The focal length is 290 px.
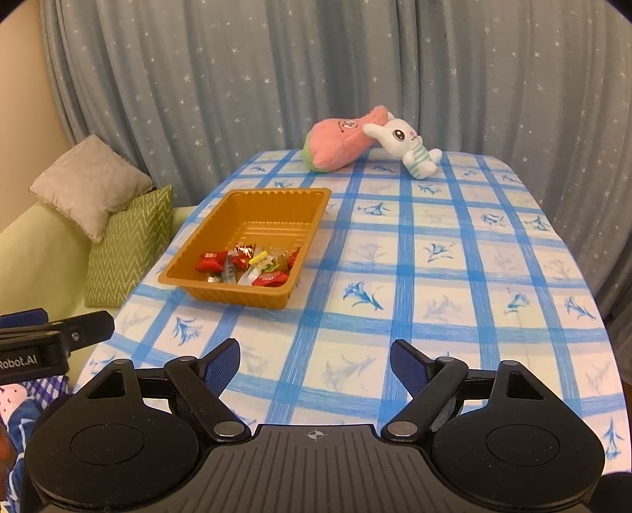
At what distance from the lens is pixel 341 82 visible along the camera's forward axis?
2.707 feet

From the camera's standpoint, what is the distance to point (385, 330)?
1.208 feet

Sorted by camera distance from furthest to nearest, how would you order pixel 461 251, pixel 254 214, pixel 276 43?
pixel 276 43 > pixel 254 214 > pixel 461 251

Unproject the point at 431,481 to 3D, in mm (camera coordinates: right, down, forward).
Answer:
(21, 37, 40)

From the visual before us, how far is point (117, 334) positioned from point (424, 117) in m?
0.968

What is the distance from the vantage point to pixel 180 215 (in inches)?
43.15

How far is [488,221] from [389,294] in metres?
0.289

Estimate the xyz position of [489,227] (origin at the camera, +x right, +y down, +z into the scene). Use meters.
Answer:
(0.339, -0.089, 0.497)

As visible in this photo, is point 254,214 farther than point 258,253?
Yes

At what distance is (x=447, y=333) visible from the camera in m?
0.350

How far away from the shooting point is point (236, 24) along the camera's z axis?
0.667 metres

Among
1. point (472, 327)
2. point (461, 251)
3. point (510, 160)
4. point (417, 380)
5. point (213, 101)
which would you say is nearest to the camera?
point (417, 380)

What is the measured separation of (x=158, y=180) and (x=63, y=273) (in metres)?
0.602

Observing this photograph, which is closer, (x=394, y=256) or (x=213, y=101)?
(x=394, y=256)

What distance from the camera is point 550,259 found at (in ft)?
1.352

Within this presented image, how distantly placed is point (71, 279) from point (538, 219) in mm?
1596

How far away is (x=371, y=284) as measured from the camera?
0.432 m

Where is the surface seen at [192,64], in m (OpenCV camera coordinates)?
(-0.428, -0.731, 0.780)

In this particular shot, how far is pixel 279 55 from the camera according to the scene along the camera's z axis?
744mm

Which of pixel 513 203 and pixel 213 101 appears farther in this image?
pixel 213 101

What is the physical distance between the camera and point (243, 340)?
1.254 feet

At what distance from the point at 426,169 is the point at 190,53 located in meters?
0.882

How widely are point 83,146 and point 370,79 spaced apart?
1.211 metres
